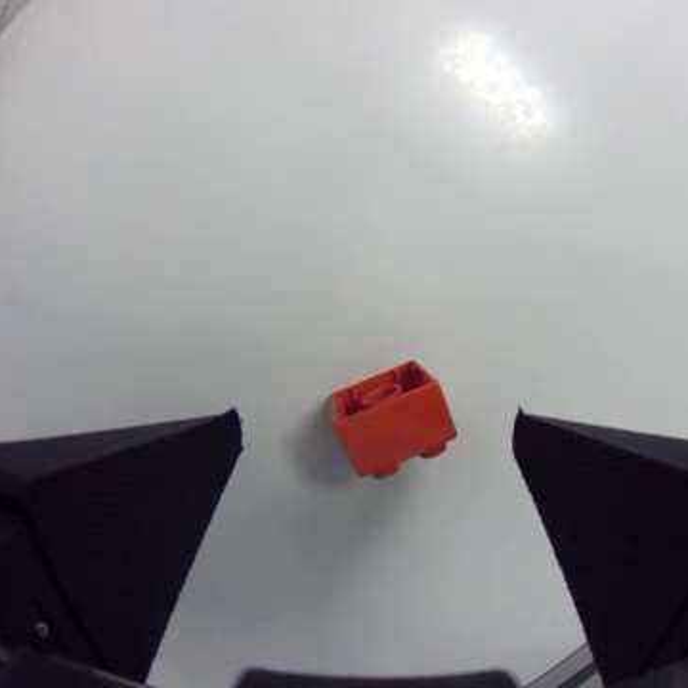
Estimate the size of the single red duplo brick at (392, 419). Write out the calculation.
Actual span: about 3.2 cm
Opposite edges: (340, 442), (444, 398)
Span in the image = sqrt((444 - 340)^2 + (442 - 398)^2) = 113 px
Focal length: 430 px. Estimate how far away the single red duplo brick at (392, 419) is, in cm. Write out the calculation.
Distance = focal length * actual span / span in the image = 430 * 3.2 / 113 = 12.2 cm
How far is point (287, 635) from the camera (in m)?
0.155
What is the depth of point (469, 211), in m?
0.147
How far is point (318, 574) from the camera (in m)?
0.154
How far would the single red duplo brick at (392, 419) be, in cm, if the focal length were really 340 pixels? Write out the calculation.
Distance = focal length * actual span / span in the image = 340 * 3.2 / 113 = 9.6 cm
